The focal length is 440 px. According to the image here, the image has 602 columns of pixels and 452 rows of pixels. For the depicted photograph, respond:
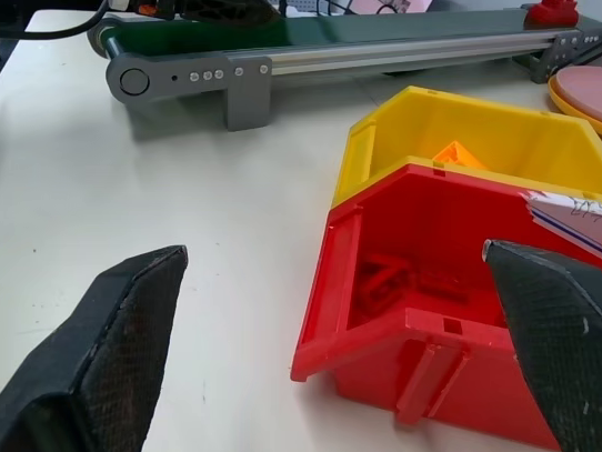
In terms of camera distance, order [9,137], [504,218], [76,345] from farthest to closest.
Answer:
[9,137] > [504,218] > [76,345]

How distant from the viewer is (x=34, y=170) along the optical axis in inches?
12.72

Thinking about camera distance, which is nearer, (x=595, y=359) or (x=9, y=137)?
(x=595, y=359)

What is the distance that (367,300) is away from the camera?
0.810 feet

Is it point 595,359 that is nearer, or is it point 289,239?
point 595,359

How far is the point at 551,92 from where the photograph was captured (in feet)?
1.717

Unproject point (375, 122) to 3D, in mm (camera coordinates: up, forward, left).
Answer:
(81, 342, -59)

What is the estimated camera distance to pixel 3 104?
38.8cm

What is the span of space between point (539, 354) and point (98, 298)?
8.0cm

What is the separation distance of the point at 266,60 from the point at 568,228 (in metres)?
0.264

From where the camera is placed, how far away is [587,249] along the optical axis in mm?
234

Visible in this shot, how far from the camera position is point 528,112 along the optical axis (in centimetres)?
32.1

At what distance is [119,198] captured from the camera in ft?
1.018

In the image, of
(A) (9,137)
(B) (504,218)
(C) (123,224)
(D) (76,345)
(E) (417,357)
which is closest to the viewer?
(D) (76,345)

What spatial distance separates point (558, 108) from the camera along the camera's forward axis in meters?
0.544

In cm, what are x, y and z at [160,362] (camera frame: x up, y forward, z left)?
(-2.6, 8.3, 2.7)

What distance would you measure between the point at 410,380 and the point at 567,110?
459mm

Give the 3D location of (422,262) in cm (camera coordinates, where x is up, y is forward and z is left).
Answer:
(-2.2, 26.9, -7.4)

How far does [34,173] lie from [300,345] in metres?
0.251

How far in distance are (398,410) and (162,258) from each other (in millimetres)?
149

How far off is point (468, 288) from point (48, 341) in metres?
0.247

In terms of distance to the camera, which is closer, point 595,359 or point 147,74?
point 595,359

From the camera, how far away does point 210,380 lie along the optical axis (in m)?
0.213
